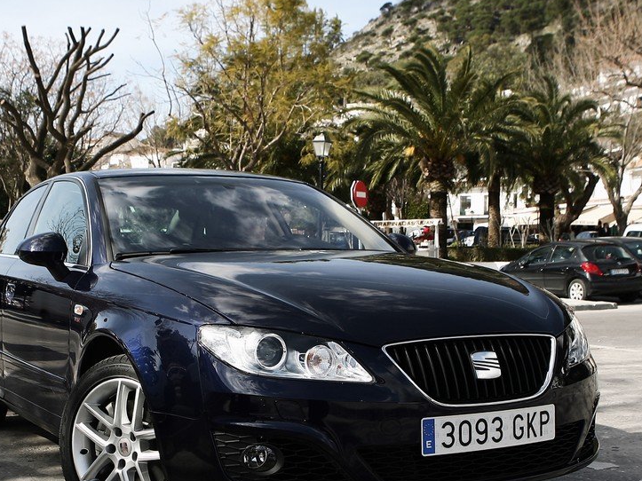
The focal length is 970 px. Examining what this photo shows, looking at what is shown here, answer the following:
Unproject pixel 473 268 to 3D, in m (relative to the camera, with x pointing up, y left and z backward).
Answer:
(-0.13, -0.73, -4.72)

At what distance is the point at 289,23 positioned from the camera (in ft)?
118

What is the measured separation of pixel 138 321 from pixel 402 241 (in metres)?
2.08

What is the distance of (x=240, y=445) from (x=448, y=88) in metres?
28.7

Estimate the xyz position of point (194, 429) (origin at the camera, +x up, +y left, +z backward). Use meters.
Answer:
(-0.68, 0.45, -3.47)

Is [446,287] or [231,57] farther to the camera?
[231,57]

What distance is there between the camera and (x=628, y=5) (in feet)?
128

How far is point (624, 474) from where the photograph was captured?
201 inches

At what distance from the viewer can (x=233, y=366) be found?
3429mm

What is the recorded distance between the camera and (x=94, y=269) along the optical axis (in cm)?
443

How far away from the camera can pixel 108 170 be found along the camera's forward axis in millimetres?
5358

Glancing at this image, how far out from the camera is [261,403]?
3381 millimetres

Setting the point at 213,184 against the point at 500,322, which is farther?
the point at 213,184

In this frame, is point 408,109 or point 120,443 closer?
point 120,443

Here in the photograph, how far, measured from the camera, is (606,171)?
37.1 meters

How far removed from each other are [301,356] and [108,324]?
963 mm

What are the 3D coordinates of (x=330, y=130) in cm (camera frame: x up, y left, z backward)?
(499, -43, -4461)

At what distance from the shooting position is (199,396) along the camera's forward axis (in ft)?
11.3

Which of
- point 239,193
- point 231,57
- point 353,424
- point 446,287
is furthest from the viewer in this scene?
point 231,57

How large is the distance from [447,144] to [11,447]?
83.7 ft

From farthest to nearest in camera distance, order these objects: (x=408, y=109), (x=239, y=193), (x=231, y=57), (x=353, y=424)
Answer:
(x=231, y=57)
(x=408, y=109)
(x=239, y=193)
(x=353, y=424)

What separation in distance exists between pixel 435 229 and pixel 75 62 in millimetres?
12716

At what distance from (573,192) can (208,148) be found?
48.2 ft
